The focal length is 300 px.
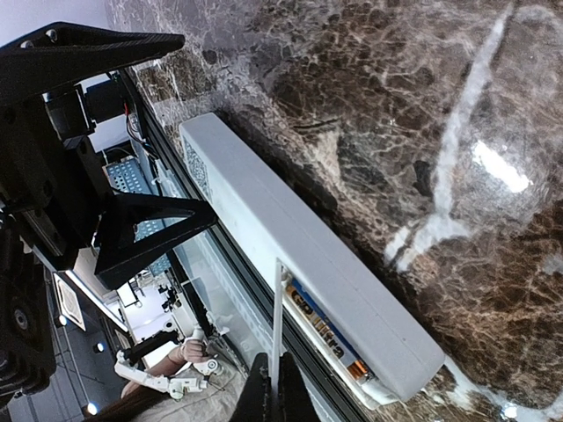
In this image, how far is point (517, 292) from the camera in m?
0.049

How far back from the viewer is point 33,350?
70 millimetres

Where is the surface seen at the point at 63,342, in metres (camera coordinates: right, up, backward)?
(-3.672, -2.291, -4.054)

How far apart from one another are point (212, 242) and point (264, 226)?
19.4 cm

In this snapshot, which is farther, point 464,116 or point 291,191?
point 291,191

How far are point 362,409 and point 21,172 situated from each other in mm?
210

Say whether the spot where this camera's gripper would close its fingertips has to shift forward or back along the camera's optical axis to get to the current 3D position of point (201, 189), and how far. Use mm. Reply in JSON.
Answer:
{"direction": "forward", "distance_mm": 55}

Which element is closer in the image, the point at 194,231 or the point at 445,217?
the point at 445,217

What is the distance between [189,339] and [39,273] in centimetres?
86.6

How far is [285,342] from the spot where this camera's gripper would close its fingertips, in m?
0.134

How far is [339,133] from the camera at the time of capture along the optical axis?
3.18 inches

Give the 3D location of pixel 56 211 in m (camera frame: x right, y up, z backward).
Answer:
(-0.115, 0.000, -0.131)

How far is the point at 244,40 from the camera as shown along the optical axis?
10.0 centimetres

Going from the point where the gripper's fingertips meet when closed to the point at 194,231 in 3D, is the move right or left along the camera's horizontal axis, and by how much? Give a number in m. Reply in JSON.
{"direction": "left", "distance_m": 0.043}

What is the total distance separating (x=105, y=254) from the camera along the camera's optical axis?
0.149m

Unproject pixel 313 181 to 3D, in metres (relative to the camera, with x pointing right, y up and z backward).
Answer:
(0.014, 0.010, -0.102)

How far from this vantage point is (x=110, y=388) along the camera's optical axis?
4254 millimetres

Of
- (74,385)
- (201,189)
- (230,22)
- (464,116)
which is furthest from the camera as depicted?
(74,385)

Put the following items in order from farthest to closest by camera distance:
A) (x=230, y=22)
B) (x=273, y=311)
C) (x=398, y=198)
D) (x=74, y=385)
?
1. (x=74, y=385)
2. (x=273, y=311)
3. (x=230, y=22)
4. (x=398, y=198)

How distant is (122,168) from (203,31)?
2.203ft

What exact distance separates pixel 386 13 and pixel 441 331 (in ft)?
0.275

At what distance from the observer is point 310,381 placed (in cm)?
20.6

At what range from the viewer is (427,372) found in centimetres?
6.7

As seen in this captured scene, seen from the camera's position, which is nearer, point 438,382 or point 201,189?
point 438,382

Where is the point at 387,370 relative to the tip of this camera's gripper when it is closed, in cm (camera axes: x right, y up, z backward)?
(3.0, 1.0, 2.5)

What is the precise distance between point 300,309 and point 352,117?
0.067 m

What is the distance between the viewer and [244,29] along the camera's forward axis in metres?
0.096
